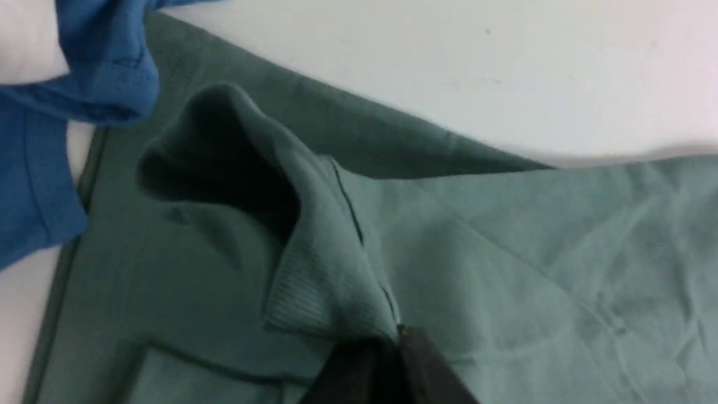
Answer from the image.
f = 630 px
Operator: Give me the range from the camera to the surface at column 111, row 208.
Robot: 21.6 cm.
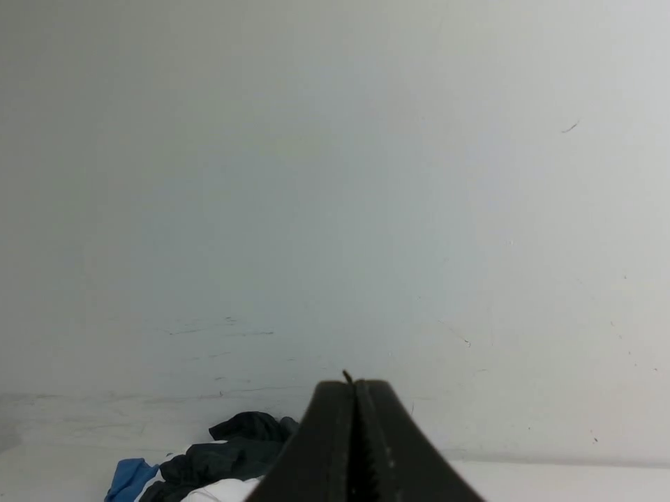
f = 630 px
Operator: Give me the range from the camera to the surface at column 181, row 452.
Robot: 101.1 cm.
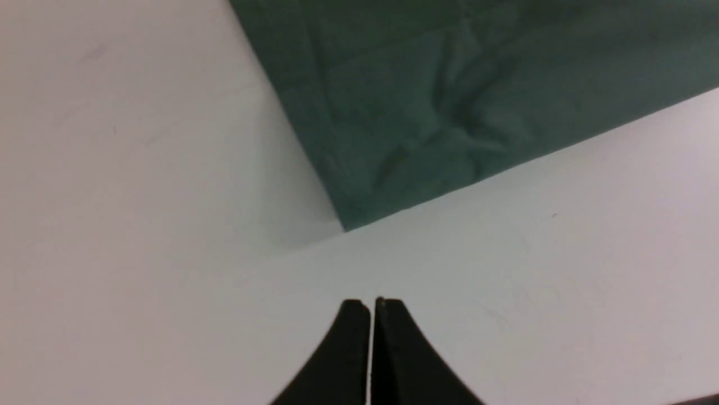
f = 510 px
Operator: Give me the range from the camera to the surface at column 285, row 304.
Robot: 34.8 cm.
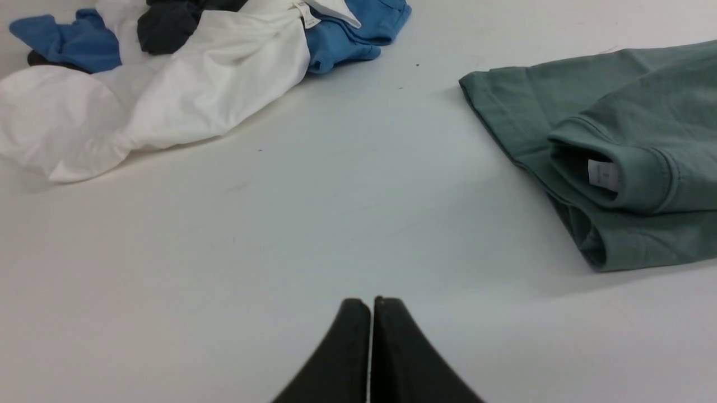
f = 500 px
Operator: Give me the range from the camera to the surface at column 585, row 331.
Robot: 24.8 cm.
